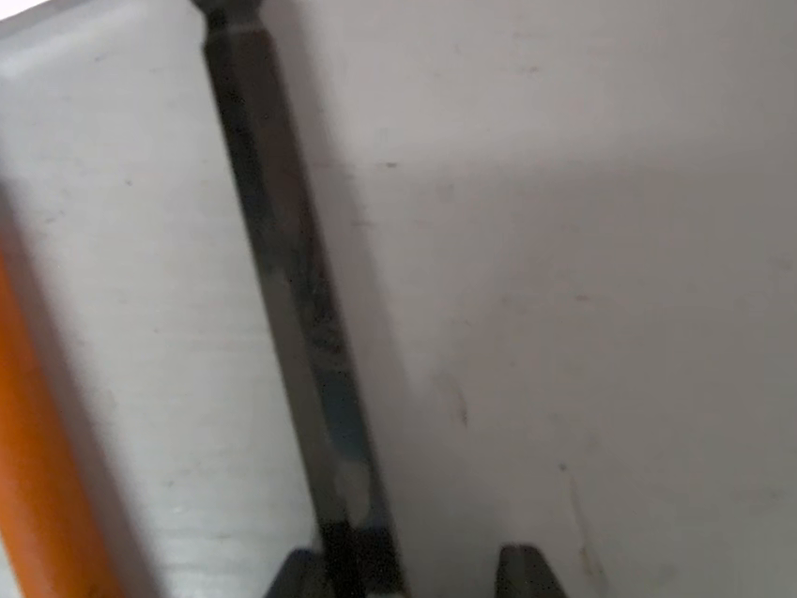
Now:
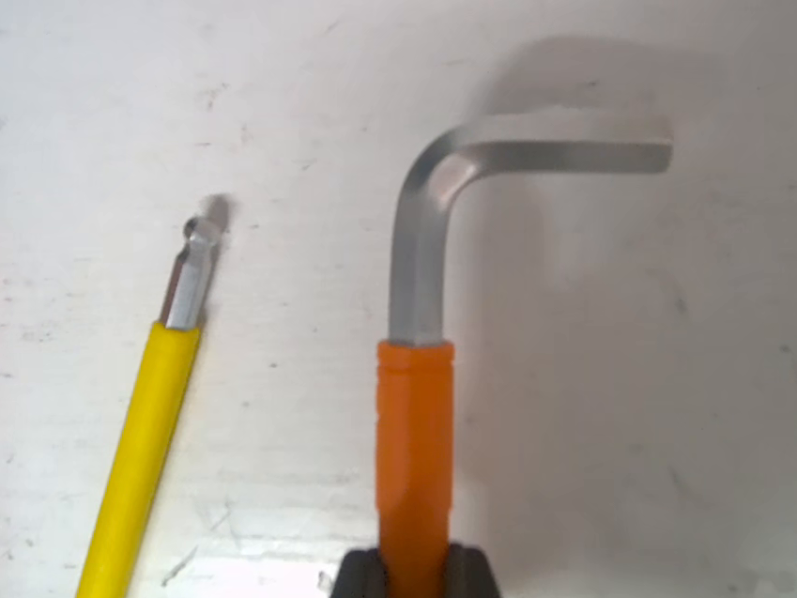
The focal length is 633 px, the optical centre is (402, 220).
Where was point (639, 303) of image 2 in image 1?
[422, 410]
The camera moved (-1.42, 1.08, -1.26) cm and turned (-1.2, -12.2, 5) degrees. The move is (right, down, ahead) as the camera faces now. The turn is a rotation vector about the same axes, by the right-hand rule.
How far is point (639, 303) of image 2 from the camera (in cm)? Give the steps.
In image 1: (422, 410)
Lens distortion: small, but non-square pixels can throw off triangulation
Depth by eye ≈ 10.7 cm
